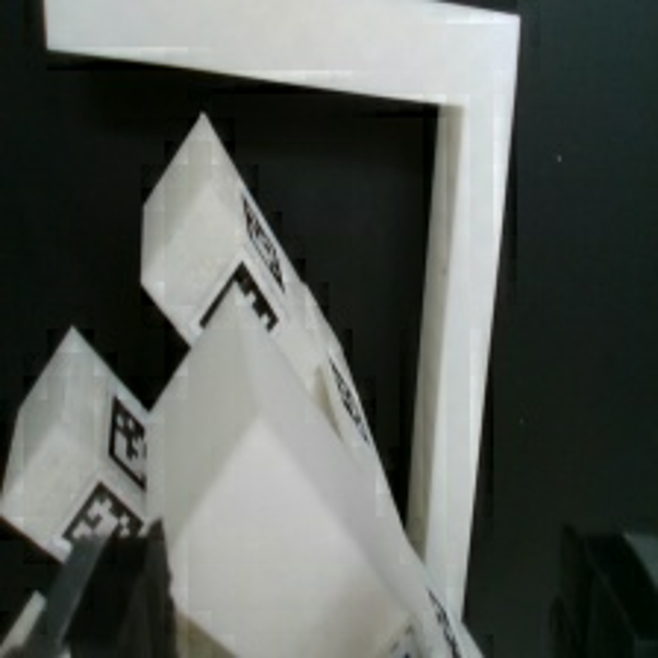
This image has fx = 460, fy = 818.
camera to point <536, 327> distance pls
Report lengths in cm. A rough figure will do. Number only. 23
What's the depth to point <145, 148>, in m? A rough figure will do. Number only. 0.20
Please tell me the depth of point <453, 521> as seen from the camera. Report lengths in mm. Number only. 202
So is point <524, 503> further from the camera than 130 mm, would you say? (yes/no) Yes.
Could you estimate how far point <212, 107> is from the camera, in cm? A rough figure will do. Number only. 20
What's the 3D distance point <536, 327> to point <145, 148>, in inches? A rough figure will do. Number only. 7
